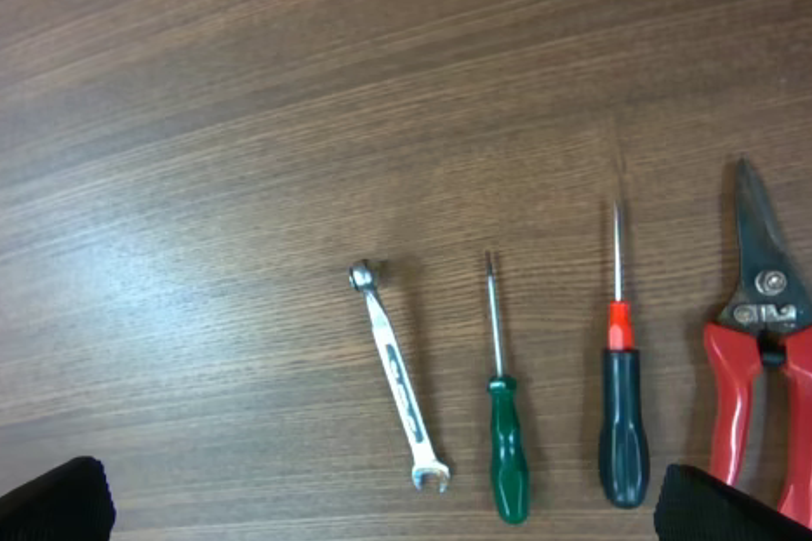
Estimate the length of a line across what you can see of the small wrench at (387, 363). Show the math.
Actual size ≈ 11.8 cm
Opposite edges: (351, 268), (430, 475)
Apparent size = √((430 − 351)² + (475 − 268)²) = 222 px
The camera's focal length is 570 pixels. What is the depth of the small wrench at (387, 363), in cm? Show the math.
Depth = focal length × actual size ÷ apparent size = 570 × 11.8 ÷ 222 = 30.3 cm
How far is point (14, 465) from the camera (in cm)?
36.8
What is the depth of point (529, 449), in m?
0.29
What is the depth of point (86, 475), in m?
0.09
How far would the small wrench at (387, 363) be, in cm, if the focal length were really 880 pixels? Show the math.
Depth = focal length × actual size ÷ apparent size = 880 × 11.8 ÷ 222 = 46.8 cm
